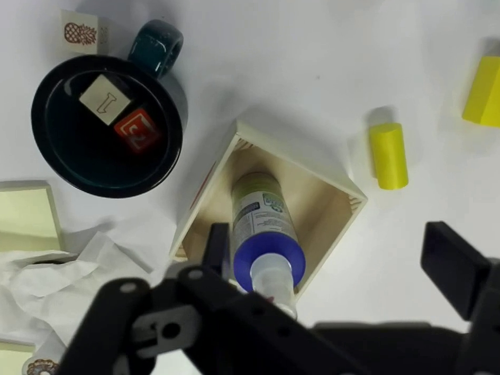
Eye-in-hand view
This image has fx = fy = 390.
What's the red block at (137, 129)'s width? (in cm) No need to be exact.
Around 3 centimeters.
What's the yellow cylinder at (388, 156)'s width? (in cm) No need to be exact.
Around 3 centimeters.
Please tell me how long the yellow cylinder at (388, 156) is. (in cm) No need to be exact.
Around 6 centimeters.
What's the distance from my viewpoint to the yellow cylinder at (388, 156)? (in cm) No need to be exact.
Around 37 centimeters.
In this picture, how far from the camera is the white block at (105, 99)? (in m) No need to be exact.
Around 0.31 meters.
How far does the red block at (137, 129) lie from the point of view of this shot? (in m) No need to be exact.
Around 0.32 meters.
